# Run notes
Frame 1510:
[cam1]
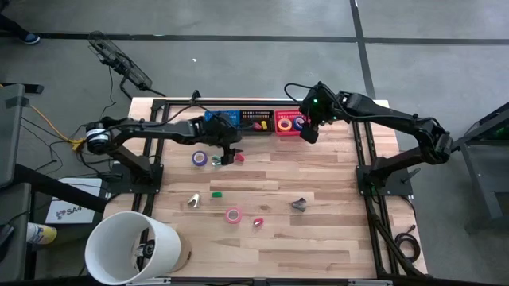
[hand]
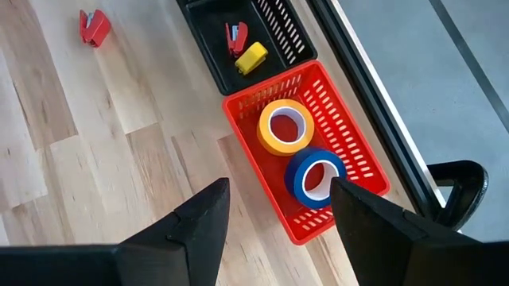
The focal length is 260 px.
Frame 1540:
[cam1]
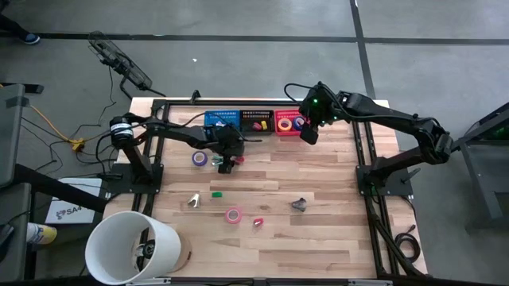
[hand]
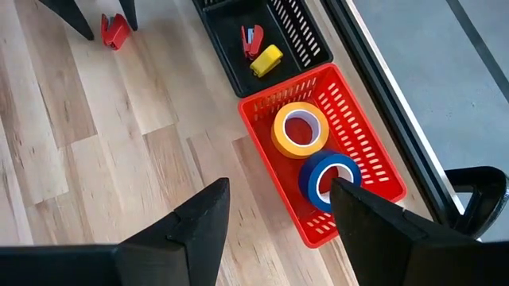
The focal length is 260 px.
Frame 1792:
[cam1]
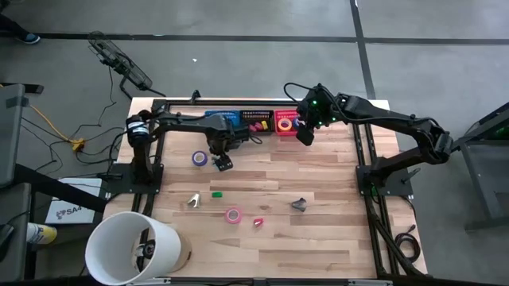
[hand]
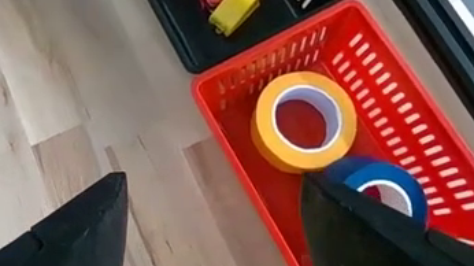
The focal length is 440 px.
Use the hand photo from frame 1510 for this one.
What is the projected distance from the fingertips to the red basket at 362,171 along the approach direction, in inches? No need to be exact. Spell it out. Six inches.
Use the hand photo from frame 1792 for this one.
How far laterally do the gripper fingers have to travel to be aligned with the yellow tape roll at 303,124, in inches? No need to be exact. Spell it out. Right: three inches.
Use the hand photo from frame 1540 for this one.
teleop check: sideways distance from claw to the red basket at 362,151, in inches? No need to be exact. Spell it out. Right: four inches.
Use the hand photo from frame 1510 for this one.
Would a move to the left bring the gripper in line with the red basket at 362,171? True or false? False.
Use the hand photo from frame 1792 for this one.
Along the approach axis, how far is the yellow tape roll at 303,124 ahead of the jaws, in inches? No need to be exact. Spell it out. Seven inches.
